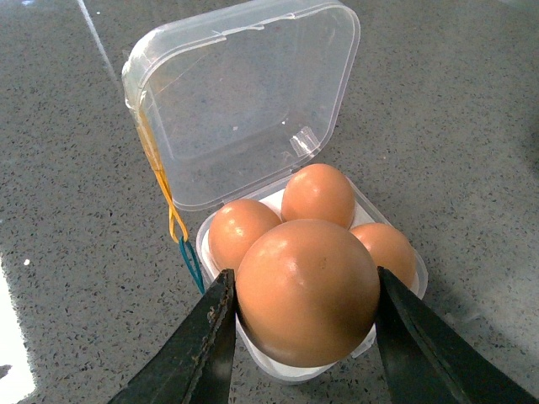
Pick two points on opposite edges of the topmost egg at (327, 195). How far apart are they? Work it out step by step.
True span ≈ 3.9 cm
Endpoints: (285, 190), (353, 198)
Apparent span = √((353 - 285)² + (198 - 190)²) = 68 px
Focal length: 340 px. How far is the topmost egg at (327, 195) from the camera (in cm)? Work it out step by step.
Distance from the camera = focal length · true span / apparent span = 340 · 3.9 / 68 = 19.5 cm
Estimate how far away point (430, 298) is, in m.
0.204
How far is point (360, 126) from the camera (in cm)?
29.8
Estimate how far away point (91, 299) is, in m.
0.202
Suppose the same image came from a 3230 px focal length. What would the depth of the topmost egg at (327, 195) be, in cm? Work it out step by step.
Distance from the camera = focal length · true span / apparent span = 3230 · 3.9 / 68 = 185.2 cm
